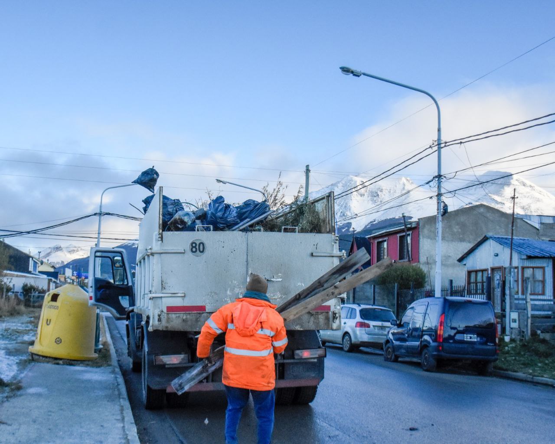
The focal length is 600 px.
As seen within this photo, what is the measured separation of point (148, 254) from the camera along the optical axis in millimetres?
7902

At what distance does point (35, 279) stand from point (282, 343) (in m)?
78.2

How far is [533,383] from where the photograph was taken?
12164 millimetres

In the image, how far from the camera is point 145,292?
8367 millimetres

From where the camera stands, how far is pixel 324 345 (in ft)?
67.9

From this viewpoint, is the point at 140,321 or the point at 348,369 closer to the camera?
the point at 140,321

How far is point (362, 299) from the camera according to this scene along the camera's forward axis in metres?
36.5

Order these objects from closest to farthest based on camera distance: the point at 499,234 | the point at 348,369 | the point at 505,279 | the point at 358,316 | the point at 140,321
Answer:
the point at 140,321, the point at 348,369, the point at 358,316, the point at 505,279, the point at 499,234

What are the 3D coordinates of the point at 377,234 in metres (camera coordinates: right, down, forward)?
(7.05, 0.90, 42.00)

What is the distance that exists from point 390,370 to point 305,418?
573cm

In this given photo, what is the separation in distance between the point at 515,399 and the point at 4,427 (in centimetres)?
752

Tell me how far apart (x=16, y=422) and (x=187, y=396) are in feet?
7.86

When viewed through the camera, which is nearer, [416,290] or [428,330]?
[428,330]

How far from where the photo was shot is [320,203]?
8672mm

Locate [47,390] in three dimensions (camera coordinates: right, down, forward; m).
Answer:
(-3.31, 2.42, 8.58)

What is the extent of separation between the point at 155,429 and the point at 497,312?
15551 mm

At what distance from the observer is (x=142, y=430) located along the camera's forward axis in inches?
277

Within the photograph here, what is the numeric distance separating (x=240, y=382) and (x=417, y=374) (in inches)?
330

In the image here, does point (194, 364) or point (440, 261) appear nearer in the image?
point (194, 364)

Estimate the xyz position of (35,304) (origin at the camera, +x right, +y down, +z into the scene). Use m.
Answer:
(-18.30, 6.24, 45.00)

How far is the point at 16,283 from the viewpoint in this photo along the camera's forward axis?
71438mm

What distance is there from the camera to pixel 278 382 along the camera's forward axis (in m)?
7.46

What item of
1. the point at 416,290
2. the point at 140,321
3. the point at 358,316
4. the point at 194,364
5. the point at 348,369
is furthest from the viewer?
the point at 416,290
